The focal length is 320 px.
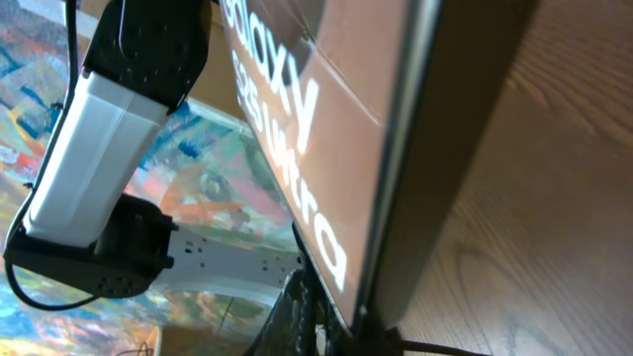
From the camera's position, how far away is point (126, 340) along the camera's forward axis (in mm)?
1380

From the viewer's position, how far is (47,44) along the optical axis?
2.373 feet

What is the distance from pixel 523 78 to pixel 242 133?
738 millimetres

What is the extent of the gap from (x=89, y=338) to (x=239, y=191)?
3.094ft

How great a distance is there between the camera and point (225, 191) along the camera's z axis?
1096 millimetres

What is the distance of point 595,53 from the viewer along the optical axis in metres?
0.404

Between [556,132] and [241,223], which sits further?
[241,223]

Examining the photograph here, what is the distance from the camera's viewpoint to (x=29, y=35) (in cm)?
70.8

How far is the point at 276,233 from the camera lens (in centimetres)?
126.5

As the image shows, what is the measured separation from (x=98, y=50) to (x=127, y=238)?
21.1 centimetres

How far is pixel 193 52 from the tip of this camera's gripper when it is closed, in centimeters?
16.0

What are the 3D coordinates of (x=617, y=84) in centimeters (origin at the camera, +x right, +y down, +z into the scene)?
(35.8, -10.9, 37.5)

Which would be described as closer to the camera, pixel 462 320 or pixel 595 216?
pixel 595 216

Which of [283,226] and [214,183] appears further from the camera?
[283,226]

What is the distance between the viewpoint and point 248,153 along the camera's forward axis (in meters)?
1.034

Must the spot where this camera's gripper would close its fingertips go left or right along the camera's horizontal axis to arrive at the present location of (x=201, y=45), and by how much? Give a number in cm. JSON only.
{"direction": "left", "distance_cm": 6.7}

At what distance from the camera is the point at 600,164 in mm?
362

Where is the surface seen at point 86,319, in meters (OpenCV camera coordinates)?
(-0.900, 0.568, 1.259)

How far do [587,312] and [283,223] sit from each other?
100.3 cm

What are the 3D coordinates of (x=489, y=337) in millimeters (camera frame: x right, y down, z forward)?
(217, 199, 394)

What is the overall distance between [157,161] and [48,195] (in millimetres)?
791

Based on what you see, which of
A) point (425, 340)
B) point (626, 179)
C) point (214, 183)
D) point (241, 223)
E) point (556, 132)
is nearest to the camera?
point (626, 179)

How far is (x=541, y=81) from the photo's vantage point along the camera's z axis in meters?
0.447

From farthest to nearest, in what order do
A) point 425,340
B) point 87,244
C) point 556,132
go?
point 425,340 → point 556,132 → point 87,244

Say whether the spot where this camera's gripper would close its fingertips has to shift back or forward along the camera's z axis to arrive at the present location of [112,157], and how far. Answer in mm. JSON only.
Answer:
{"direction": "forward", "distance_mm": 131}

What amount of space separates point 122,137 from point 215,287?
232 mm

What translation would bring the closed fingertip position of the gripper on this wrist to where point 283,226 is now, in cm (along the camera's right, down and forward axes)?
(-11.8, 16.1, 116.0)
